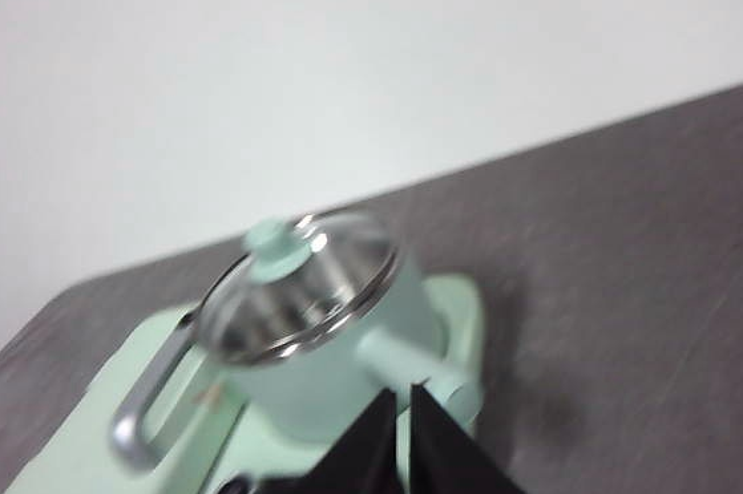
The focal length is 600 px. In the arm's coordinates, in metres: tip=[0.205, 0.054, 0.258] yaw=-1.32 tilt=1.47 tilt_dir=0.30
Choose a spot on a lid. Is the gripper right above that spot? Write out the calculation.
Lid: at (311, 272)
Going straight down, the gripper lands: below the image
Gap right in the image ≈ -0.102 m
Gap up in the image ≈ 0.264 m
Image right, in the arm's axes = (cos(yaw), sin(yaw)) = (cos(-1.32), sin(-1.32)) = (0.248, -0.969)
Image up, in the arm's axes = (-sin(yaw), cos(yaw)) = (0.969, 0.248)
Move = gap right · image right + gap up · image up = -0.102 · (0.248, -0.969) + 0.264 · (0.969, 0.248) = (0.231, 0.164) m
New position = tip + move = (0.205, 0.054) + (0.231, 0.164) = (0.436, 0.218) m
Length of the move = √(0.231² + 0.164²) = 0.283 m
Lined up (within 0.02 m)? 0.283 ≥ 0.02, so no
